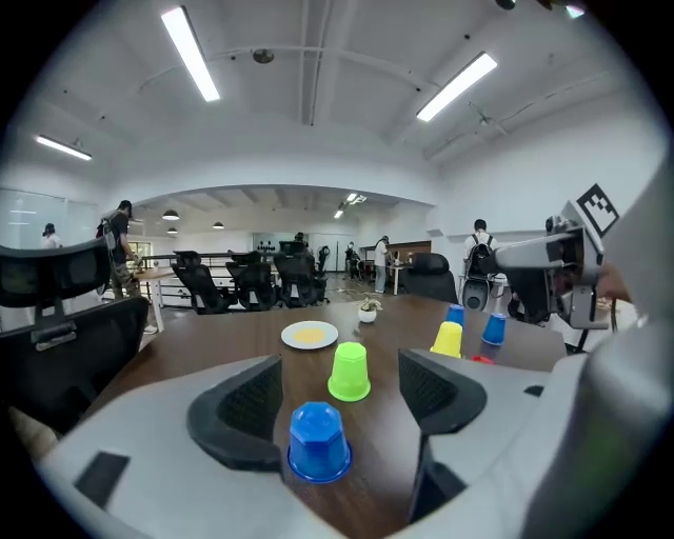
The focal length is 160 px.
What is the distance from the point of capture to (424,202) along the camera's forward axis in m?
2.826

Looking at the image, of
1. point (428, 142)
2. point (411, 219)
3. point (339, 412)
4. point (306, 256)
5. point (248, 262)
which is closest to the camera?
point (339, 412)

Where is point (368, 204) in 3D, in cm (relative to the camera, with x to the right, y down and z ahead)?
(90.7, -218.6, 491.5)

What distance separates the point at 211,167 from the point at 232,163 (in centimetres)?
41.1

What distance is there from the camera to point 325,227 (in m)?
4.968

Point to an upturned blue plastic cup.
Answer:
(317, 443)

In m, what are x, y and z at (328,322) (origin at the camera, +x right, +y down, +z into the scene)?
(-0.041, 0.172, 0.518)

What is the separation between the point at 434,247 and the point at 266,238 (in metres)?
4.635

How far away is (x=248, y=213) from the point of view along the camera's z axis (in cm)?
435.4

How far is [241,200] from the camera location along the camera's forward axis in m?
4.125

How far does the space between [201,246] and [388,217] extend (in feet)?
20.216

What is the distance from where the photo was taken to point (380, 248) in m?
3.846

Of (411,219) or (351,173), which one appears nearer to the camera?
(351,173)

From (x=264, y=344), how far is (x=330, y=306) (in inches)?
13.73

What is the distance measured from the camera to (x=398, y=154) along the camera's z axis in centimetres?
260.5

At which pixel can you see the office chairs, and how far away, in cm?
(253, 282), 162.0 cm

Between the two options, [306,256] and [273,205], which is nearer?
[306,256]

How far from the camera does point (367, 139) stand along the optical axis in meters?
2.454

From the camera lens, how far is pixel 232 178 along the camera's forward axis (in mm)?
2126
